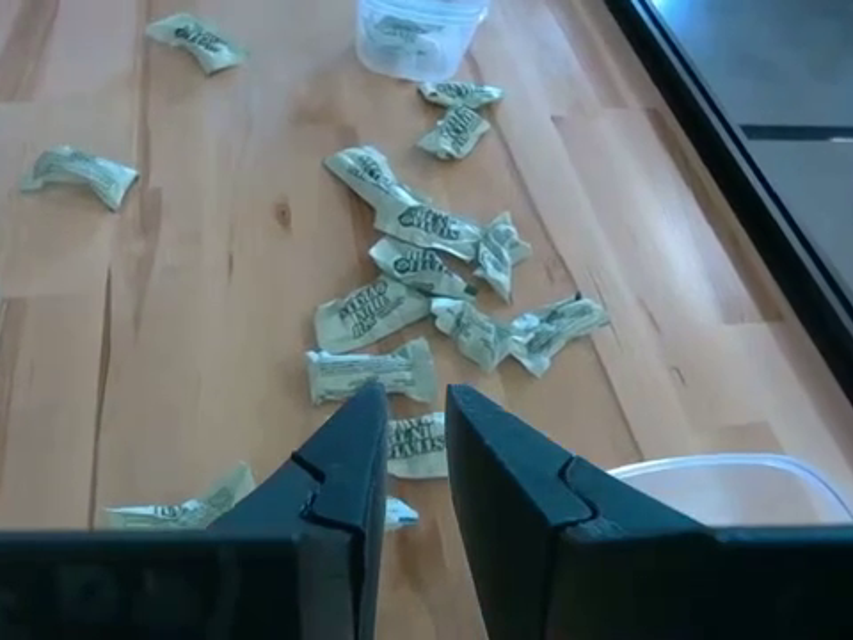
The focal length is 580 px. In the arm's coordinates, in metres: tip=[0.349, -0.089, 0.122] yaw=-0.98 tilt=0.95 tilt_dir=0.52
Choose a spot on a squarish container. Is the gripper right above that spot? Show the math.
Squarish container: pixel (414, 32)
Going straight down, the gripper lands at: (362, 558)
Offset right in the picture ≈ 0.023 m
Offset up in the picture ≈ 0.291 m
Picture right, in the arm's axes = (cos(yaw), sin(yaw)) = (cos(-0.98), sin(-0.98)) = (0.557, -0.830)
Picture up, in the arm's axes = (-sin(yaw), cos(yaw)) = (0.830, 0.557)
Move = offset right × picture right + offset up × picture up = 0.023 × (0.557, -0.830) + 0.291 × (0.830, 0.557) = (0.254, 0.143) m
New position = tip + move = (0.349, -0.089) + (0.254, 0.143) = (0.603, 0.054) m
Length of the move = √(0.254² + 0.143²) = 0.291 m
Lined up (within 0.02 m)? 0.291 ≥ 0.02, so no
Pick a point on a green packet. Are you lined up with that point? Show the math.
Green packet: pixel (450, 141)
Going straight down, the gripper lands at: (362, 558)
Offset right in the picture ≈ 0.046 m
Offset up in the picture ≈ 0.227 m
Picture right, in the arm's axes = (cos(yaw), sin(yaw)) = (cos(-0.98), sin(-0.98)) = (0.557, -0.830)
Picture up, in the arm's axes = (-sin(yaw), cos(yaw)) = (0.830, 0.557)
Move = offset right × picture right + offset up × picture up = 0.046 × (0.557, -0.830) + 0.227 × (0.830, 0.557) = (0.214, 0.088) m
New position = tip + move = (0.349, -0.089) + (0.214, 0.088) = (0.563, -0.001) m
Length of the move = √(0.214² + 0.088²) = 0.231 m
Lined up (within 0.02 m)? 0.231 ≥ 0.02, so no
